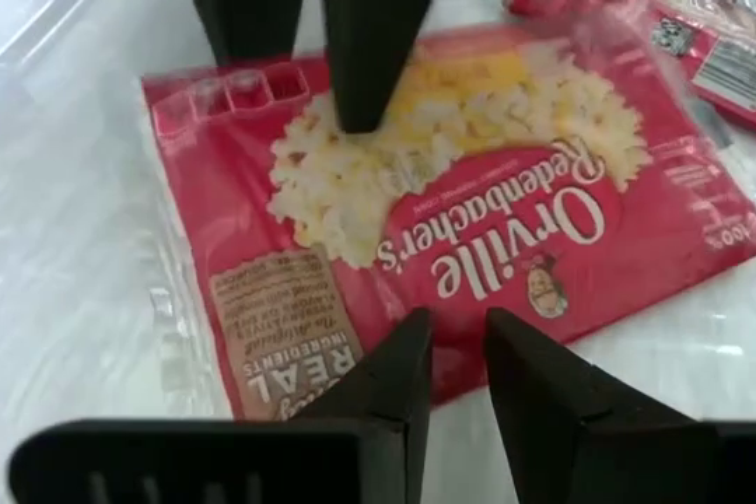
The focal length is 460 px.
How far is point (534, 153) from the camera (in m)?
0.12
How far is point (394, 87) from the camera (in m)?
0.11
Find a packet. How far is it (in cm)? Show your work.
Pixel: (535, 196)
Edge pixels: (192, 256), (727, 172)
Apparent span = sqrt((727 - 192)^2 + (256 - 172)^2) = 542 px
True span: about 14.0 cm
Distance from the camera = focal length * true span / apparent span = 460 * 14.0 / 542 = 11.9 cm
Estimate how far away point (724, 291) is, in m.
0.13
